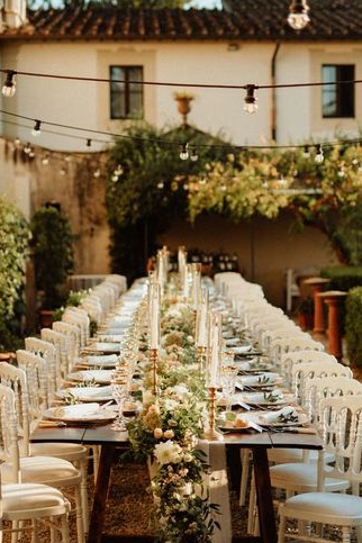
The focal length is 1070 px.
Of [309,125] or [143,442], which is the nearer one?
[143,442]

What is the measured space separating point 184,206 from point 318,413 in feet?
45.1

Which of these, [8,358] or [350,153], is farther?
[350,153]

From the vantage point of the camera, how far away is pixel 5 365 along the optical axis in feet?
20.9

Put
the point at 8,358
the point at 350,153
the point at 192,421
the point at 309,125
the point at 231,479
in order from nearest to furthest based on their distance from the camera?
the point at 192,421
the point at 231,479
the point at 8,358
the point at 350,153
the point at 309,125

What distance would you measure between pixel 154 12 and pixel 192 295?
13.3 metres

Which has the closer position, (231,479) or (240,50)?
(231,479)

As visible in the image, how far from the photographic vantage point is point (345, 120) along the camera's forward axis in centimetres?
2170

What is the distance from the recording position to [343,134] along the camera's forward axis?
2135 cm

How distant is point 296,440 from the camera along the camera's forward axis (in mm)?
5105

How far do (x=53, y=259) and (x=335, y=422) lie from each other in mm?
11245

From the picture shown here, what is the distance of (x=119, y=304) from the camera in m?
12.8

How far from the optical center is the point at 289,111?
21538 mm

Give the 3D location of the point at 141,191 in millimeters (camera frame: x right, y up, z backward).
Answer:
(-710, 1419, -19009)

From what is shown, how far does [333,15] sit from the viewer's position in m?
22.9

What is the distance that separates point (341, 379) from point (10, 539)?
2113mm

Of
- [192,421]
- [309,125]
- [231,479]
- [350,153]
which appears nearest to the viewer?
[192,421]

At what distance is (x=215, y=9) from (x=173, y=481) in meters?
19.6

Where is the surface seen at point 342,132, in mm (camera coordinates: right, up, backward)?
(3232, 2793, -21490)

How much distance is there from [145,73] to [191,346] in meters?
14.5

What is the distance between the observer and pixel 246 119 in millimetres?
21400

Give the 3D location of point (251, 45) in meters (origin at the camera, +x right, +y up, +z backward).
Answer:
(1.40, 4.51, -21.39)

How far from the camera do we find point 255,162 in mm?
18507
